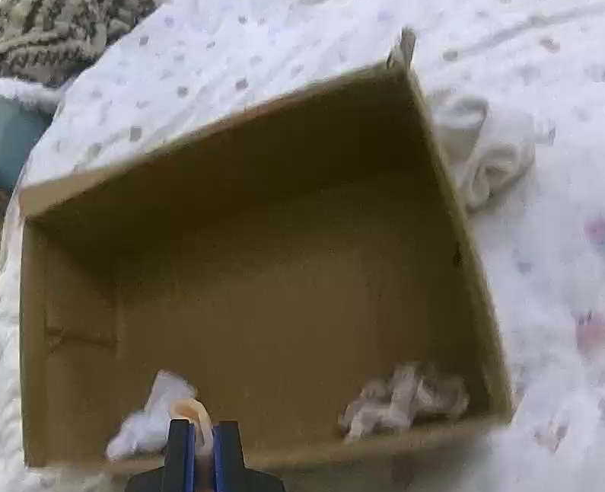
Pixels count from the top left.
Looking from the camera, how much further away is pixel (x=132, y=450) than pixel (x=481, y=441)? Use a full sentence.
Measured from the camera, pixel (x=132, y=450) sits behind pixel (x=481, y=441) by 4.4 centimetres.
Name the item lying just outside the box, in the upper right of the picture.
It is a crumpled, off-white piece of fabric.
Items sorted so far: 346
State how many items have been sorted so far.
So far, 346 items have been sorted.
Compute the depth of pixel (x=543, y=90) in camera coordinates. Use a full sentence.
By my estimate, pixel (x=543, y=90) is 38.2 centimetres from the camera.
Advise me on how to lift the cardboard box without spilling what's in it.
Keep it level, supporting the bottom.
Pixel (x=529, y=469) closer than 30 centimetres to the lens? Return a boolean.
True
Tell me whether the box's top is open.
Yes, it's open.
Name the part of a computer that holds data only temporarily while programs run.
RAM
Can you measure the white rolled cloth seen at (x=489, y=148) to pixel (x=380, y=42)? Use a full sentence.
A straight line from the white rolled cloth seen at (x=489, y=148) to pixel (x=380, y=42) would be 31.3 centimetres long.
